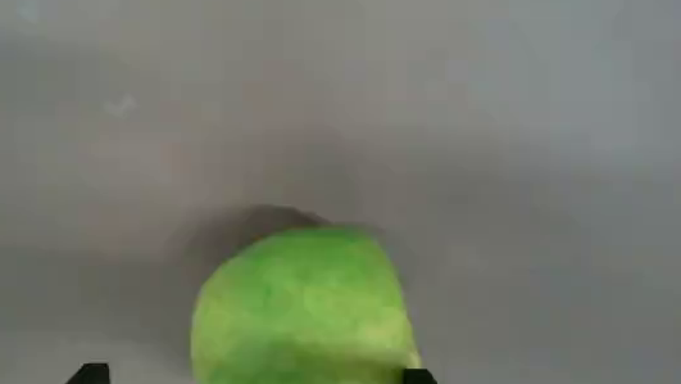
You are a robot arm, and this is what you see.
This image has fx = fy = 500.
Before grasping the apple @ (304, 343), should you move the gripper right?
Yes
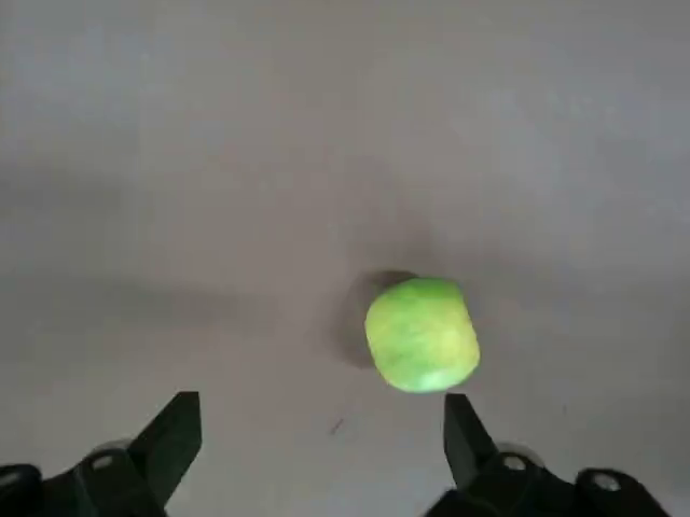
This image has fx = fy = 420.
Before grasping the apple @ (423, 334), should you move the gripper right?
Yes
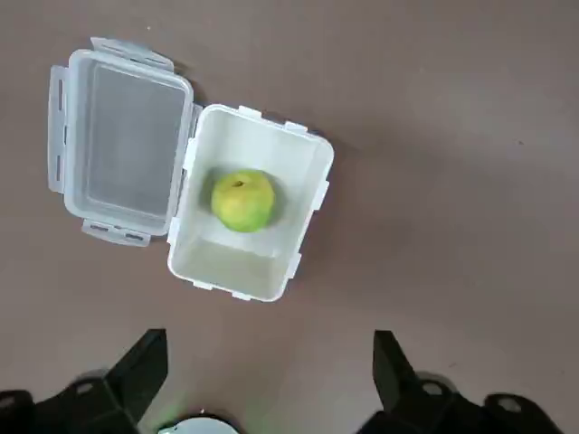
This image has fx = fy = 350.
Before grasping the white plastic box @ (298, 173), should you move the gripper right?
Yes
